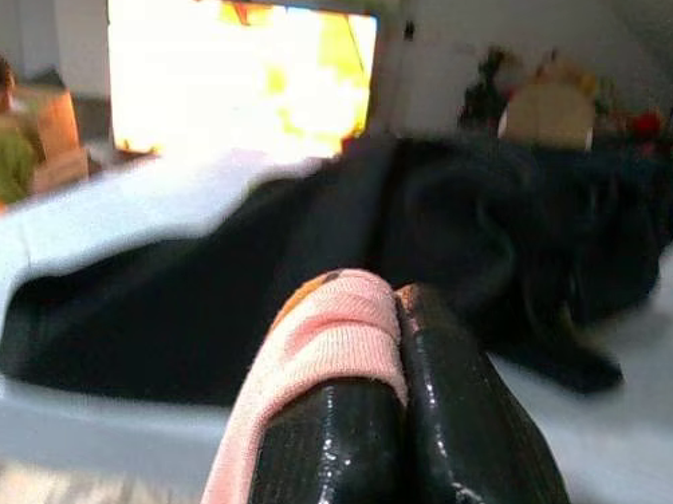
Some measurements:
Measured from the camera, the pink cloth @ (310,359) is 7 centimeters away.
Relative to the camera, the spot at (603,396) sits at a depth of 28 centimeters.
The spot at (359,237) has a depth from the camera of 24 centimeters.
The picture puts the spot at (472,274) at a depth of 26 centimeters.
In the real scene, the pink cloth @ (310,359) and the spot at (642,389) are separated by 28 centimeters, point to point.
